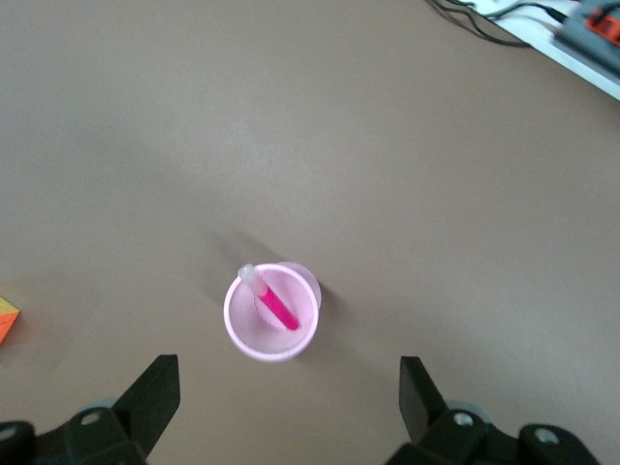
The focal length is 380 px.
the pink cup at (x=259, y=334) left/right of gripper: Left.
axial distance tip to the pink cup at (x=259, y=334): 22 centimetres.
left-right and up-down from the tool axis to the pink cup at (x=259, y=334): 5 centimetres left; 6 centimetres down.
